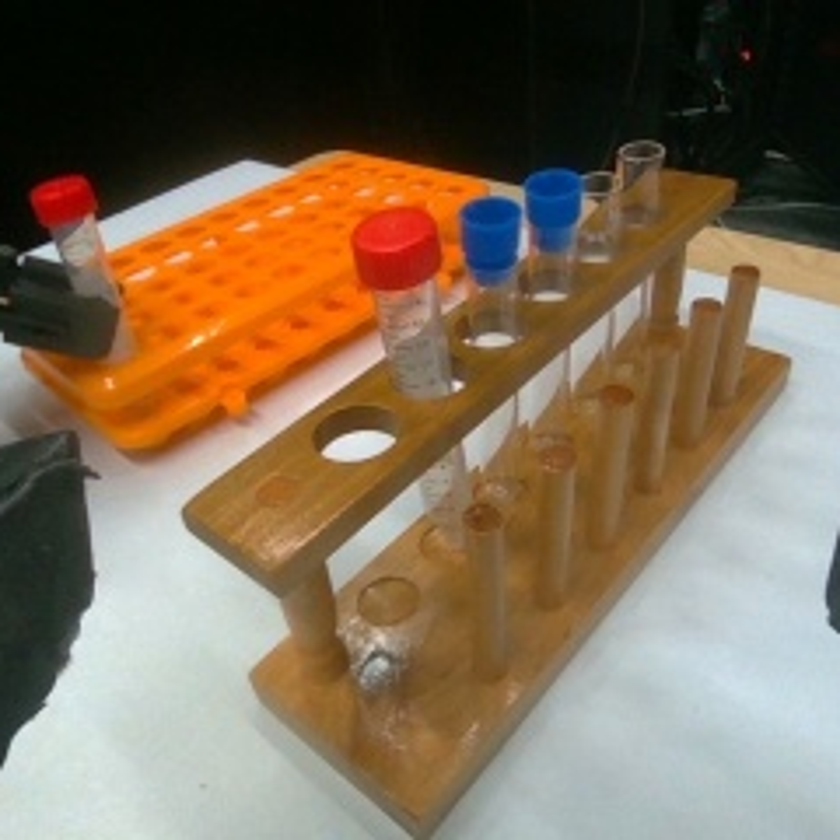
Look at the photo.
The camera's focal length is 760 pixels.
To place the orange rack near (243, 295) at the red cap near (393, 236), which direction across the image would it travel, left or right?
right
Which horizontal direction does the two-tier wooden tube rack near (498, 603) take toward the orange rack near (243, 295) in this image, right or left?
left
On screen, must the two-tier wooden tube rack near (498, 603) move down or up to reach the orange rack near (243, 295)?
up
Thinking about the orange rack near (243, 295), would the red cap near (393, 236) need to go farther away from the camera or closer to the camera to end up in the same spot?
farther
